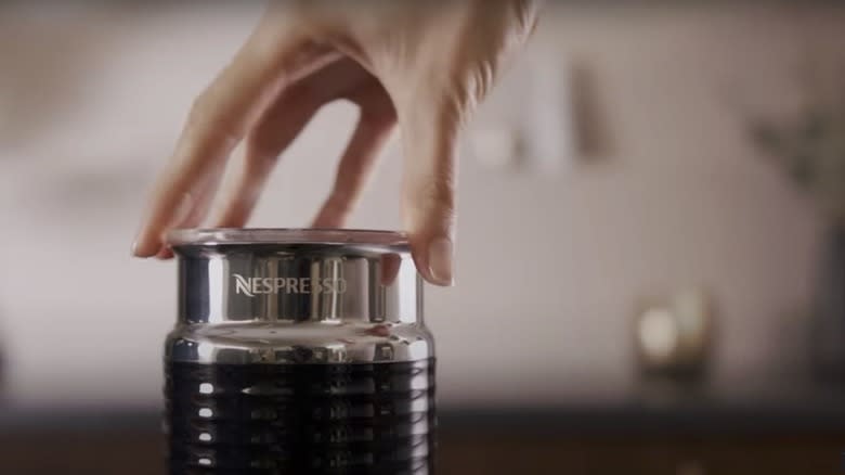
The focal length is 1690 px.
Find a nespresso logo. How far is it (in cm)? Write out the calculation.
Pixel: (287, 285)
Endpoints: (235, 285), (346, 286)
Span in the image = sqrt((346 - 235)^2 + (286 - 285)^2) = 111 px
Real span ≈ 3.7 cm
Distance = focal length * real span / span in the image = 1690 * 3.7 / 111 = 56.3 cm
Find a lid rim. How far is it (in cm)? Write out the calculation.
Pixel: (283, 236)
Endpoints: (166, 236), (406, 239)
Span in the image = sqrt((406 - 166)^2 + (239 - 236)^2) = 240 px
Real span ≈ 8.1 cm
Distance = focal length * real span / span in the image = 1690 * 8.1 / 240 = 57.0 cm
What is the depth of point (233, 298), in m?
0.572
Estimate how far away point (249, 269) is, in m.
0.570
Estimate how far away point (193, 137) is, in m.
0.735
